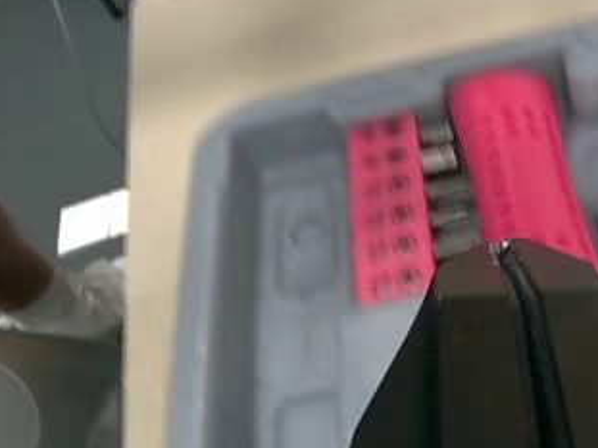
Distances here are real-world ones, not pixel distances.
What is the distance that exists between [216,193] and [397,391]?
10.9 centimetres

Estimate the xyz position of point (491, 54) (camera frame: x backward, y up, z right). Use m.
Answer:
(-0.165, 0.038, 0.043)

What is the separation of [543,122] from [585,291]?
8.7 centimetres

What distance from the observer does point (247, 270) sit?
167 mm

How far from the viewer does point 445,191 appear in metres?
0.159

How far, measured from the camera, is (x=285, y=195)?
0.589 feet

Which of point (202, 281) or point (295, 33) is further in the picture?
point (295, 33)

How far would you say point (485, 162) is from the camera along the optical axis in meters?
0.152

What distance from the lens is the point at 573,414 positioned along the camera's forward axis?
0.195 ft

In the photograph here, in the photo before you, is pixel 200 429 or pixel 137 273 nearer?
pixel 200 429

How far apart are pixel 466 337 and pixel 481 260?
0.052ft

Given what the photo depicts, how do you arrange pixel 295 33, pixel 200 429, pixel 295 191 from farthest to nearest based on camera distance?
pixel 295 33, pixel 295 191, pixel 200 429

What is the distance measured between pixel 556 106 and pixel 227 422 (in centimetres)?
9.4

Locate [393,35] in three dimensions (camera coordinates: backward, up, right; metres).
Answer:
(-0.208, 0.053, 0.026)

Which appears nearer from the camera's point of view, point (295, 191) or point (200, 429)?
point (200, 429)

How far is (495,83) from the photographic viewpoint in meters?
0.160

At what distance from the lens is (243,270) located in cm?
16.6

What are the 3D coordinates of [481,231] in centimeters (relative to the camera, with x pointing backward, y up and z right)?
(-14.9, -0.2, 3.7)

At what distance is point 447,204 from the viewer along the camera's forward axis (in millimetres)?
158

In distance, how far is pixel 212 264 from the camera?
0.534 feet

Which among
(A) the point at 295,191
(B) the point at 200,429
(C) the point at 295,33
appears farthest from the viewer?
(C) the point at 295,33

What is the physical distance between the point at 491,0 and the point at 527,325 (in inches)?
6.05
